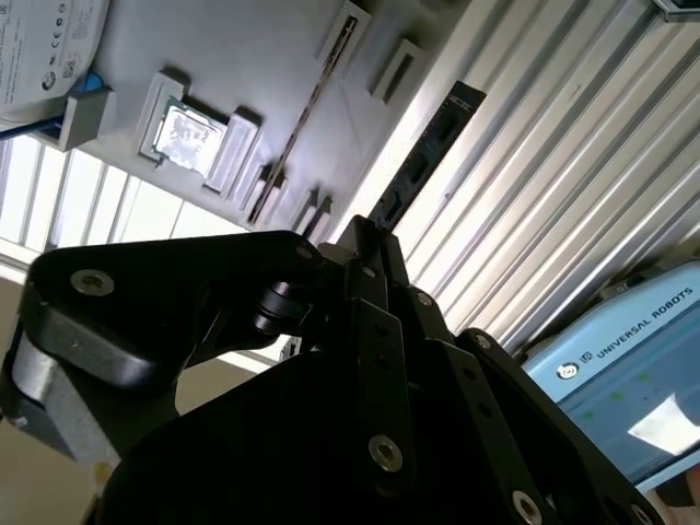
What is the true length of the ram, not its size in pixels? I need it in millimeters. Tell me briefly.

About 54 mm.

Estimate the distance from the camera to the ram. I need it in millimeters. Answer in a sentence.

It's 142 mm away.

